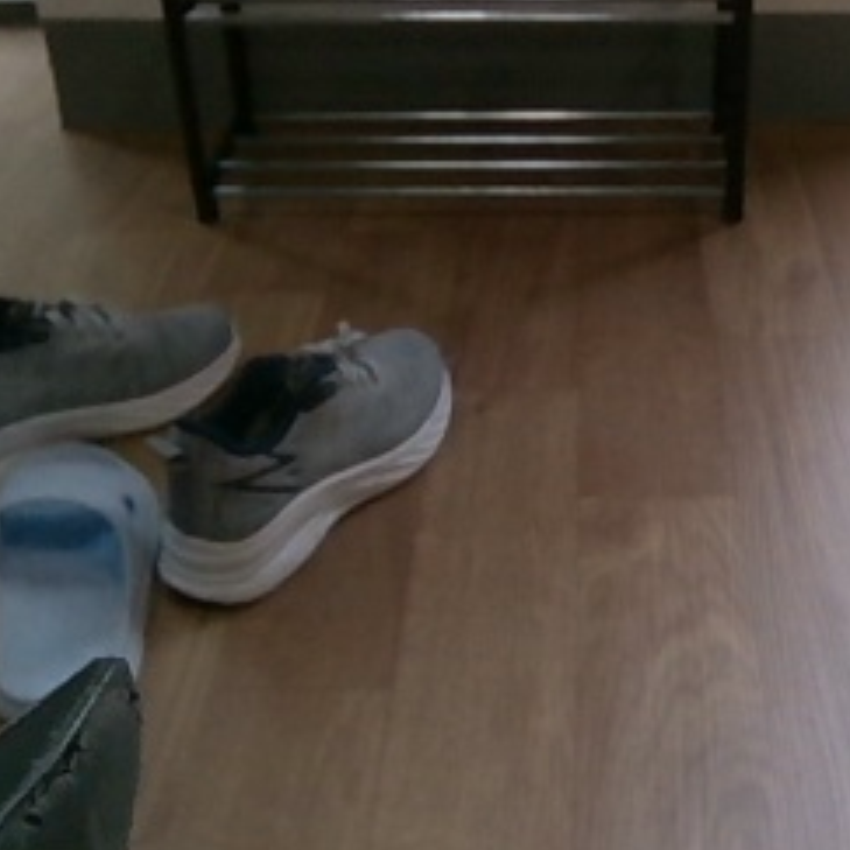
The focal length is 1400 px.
Question: How distant is the rack at pixel (680, 152) from the shoe at pixel (330, 425), in centimeters? A rough figure will do.
Answer: Close to 63 centimeters.

Question: In the real world, how wide is the shoe at pixel (330, 425), in centimeters? A rough figure will do.
Answer: Around 10 centimeters, I'd say.

Question: What's the biggest dimension of the shoe at pixel (330, 425), in centimeters? A rough figure will do.
Answer: Estimated 22 centimeters.

Question: What's the depth of the shoe at pixel (330, 425) in this frame, in centimeters? A rough figure will do.
Answer: 86 centimeters.

